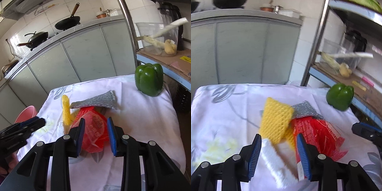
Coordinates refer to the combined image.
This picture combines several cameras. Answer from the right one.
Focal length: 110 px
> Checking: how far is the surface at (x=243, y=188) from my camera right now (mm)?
Approx. 117 mm.
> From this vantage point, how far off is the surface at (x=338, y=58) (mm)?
Approx. 539 mm.
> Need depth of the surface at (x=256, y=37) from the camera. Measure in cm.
Approx. 73.2 cm.
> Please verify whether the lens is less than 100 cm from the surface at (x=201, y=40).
Yes.
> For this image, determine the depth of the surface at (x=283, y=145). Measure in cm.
Approx. 20.4 cm.
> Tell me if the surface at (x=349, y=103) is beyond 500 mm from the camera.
No.
